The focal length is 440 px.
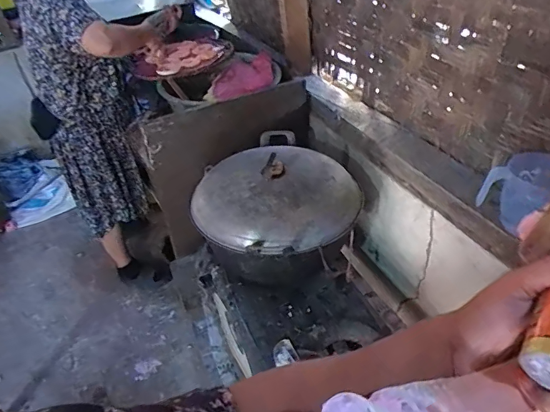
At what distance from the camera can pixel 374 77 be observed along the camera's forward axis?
4.587 feet

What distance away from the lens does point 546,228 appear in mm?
282

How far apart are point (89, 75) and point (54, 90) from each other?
0.399 feet

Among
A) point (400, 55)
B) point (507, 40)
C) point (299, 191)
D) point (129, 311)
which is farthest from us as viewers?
point (129, 311)

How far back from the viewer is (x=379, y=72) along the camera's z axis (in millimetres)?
1369

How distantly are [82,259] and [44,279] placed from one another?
0.599ft

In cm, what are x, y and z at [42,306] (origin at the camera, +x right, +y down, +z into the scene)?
(-102.3, 44.5, 194.9)

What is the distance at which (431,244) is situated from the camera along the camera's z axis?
116.9 centimetres

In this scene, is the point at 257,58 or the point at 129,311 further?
the point at 129,311

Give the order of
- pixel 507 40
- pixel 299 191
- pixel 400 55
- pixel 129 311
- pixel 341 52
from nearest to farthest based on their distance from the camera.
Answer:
pixel 507 40, pixel 299 191, pixel 400 55, pixel 341 52, pixel 129 311

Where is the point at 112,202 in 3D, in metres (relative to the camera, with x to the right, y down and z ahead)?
(-0.625, -0.013, 1.704)

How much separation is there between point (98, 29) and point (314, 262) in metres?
0.908

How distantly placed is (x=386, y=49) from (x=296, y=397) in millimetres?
1166

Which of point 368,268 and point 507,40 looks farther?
point 368,268

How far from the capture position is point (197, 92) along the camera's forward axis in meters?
1.649

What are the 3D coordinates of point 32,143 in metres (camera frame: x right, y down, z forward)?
(-1.339, -0.343, 2.440)

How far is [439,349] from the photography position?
12.06 inches

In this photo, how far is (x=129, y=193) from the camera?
1.771m

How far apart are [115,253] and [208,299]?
0.951 meters

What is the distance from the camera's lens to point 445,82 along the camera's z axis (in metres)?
1.138

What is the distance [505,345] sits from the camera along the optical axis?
0.287m

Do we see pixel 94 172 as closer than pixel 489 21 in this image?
No
